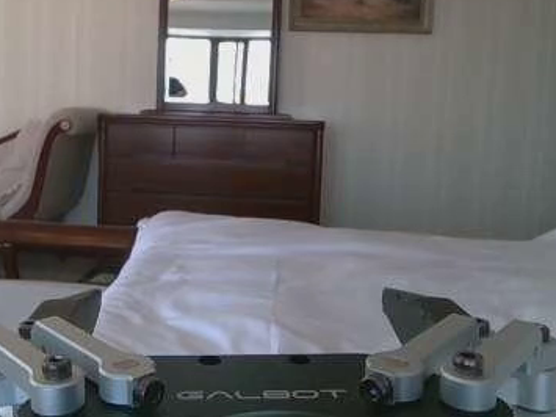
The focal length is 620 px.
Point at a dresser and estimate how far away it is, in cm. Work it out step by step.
Position in the image: (249, 166)
Opposite edges: (101, 168), (321, 168)
Apparent size = 321 - 101 = 220 px
Actual size ≈ 112.7 cm
Depth = focal length × actual size / apparent size = 620 × 112.7 / 220 = 317.6 cm
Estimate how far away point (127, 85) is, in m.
3.634
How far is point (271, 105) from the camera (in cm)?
352.0
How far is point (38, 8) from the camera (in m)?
3.644
